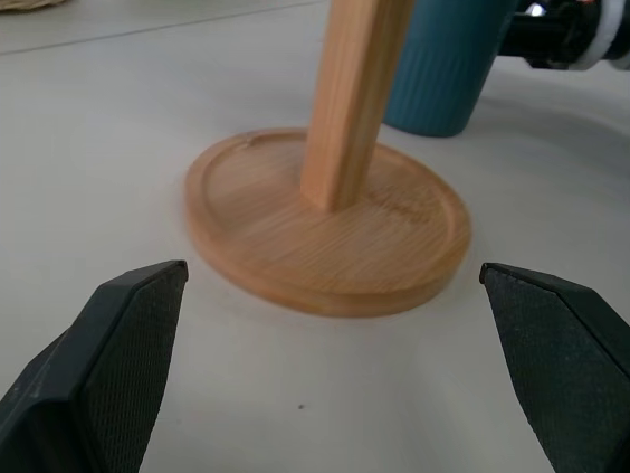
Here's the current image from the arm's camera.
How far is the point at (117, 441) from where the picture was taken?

Seen from the camera, the point at (117, 441) lies at a depth of 6.5 centimetres.

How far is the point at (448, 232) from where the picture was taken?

Seen from the camera, the point at (448, 232) lies at a depth of 19.9 centimetres.

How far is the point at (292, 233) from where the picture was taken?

Seen from the camera, the point at (292, 233) lies at a depth of 18.1 centimetres.

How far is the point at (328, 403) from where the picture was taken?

Seen from the camera, the point at (328, 403) lies at a depth of 13.7 centimetres.

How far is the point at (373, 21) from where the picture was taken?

Seen from the camera, the point at (373, 21) lies at a depth of 14.7 centimetres.

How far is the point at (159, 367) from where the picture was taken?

Seen from the camera, the point at (159, 367) lies at a depth of 8.4 centimetres.

